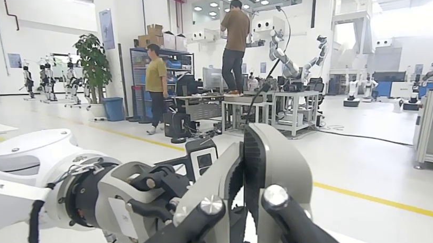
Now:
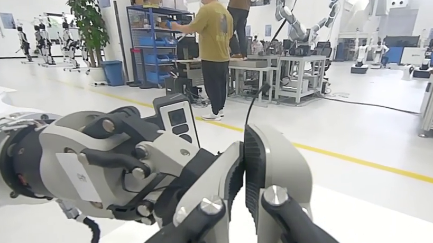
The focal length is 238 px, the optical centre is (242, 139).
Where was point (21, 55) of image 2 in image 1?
[24, 92]
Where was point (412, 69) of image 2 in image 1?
[401, 103]
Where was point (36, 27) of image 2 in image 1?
[42, 67]
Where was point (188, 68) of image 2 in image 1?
[187, 104]
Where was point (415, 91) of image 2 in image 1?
[406, 123]
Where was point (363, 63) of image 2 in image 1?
[355, 97]
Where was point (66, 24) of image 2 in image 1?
[71, 64]
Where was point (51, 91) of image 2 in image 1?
[50, 126]
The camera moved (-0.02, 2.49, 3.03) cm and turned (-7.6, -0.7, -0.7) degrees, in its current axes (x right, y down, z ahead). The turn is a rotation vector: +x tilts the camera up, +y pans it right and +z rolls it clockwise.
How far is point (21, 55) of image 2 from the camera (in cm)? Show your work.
Same point in image 1: (24, 92)
Lens distortion: small
With the camera's turn undone = (24, 92) rotated by (7.6, 0.7, 0.7) degrees = (22, 56)
Shift in x = 22 - 21 = 1 px, too small to triangulate
Estimated depth: about 613.7 cm
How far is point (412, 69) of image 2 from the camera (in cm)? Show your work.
Same point in image 1: (401, 103)
Lens distortion: small
With the camera's turn undone = (401, 103) rotated by (7.6, 0.7, 0.7) degrees = (411, 71)
Shift in y = 71 - 69 = 2 px, too small to triangulate
Estimated depth: about 574.3 cm
